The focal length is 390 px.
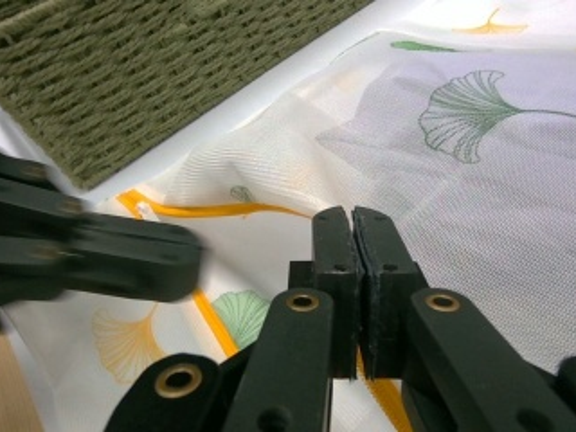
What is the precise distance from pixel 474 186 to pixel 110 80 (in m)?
0.25

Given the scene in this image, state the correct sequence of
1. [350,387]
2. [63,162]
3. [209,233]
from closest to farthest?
[350,387]
[209,233]
[63,162]

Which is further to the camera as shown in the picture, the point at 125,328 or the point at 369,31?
the point at 369,31

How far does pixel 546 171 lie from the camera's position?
0.690ft

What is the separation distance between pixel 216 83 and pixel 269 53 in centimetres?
5.8

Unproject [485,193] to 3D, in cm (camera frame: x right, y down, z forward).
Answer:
(11.1, -1.3, 21.2)

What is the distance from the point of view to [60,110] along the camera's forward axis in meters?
0.27

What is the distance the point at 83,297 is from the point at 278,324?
21.3cm

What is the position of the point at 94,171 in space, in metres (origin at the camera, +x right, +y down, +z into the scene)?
(-0.145, -0.033, 0.304)

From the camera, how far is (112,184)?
1.005 feet

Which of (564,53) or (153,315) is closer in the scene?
(153,315)

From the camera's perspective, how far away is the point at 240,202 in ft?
0.78

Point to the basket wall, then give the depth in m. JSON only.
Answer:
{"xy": [141, 72], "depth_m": 0.292}

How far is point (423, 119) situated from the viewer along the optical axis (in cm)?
25.8

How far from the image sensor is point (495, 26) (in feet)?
1.03

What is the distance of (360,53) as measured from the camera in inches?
12.88

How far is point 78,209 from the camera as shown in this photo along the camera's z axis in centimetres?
13.1

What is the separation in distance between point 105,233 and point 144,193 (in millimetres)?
171
